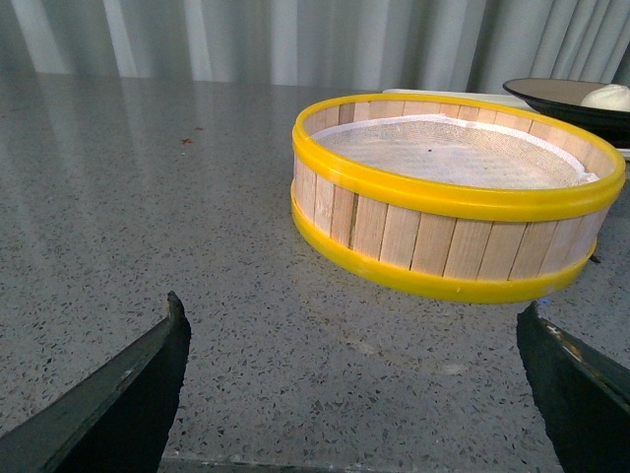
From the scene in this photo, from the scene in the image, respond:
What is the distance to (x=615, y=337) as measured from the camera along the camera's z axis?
20.2 cm

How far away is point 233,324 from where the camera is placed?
0.197m

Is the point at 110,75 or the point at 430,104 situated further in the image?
the point at 110,75

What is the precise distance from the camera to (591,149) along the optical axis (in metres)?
0.278

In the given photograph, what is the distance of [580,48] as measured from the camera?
671mm

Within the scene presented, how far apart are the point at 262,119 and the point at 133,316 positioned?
0.389 metres

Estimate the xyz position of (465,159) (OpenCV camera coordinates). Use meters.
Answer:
(0.131, -0.072, 0.342)

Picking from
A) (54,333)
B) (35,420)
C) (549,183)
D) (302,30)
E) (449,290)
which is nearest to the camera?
(35,420)

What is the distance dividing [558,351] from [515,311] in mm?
145

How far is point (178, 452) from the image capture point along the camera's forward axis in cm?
14.1

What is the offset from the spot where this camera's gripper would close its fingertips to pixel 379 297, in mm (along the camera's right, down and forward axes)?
(27, 9, 119)

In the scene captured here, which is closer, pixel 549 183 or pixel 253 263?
pixel 253 263

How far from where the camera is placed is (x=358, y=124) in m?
0.362

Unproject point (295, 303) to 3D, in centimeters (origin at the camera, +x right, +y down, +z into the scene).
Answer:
(-1.0, 3.3, 21.3)

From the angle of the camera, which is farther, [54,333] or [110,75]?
[110,75]

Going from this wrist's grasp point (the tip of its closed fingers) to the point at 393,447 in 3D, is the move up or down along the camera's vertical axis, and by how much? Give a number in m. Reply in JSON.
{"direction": "down", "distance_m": 0.055}

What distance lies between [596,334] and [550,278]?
0.035 m

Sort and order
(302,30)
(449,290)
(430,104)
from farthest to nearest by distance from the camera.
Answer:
(302,30) → (430,104) → (449,290)

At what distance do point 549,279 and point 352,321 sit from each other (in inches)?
4.54

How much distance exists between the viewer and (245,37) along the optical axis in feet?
2.314

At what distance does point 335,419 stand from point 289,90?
66.7cm

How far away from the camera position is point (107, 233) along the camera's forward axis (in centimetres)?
26.6

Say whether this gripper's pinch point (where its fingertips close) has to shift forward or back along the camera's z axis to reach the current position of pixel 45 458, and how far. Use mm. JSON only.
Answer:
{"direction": "back", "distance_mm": 45}

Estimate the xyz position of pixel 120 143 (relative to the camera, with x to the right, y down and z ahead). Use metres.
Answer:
(-0.211, -0.107, 0.423)

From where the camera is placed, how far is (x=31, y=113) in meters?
0.510

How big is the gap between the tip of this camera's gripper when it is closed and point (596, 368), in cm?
5.3

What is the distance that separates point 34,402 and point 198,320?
72 mm
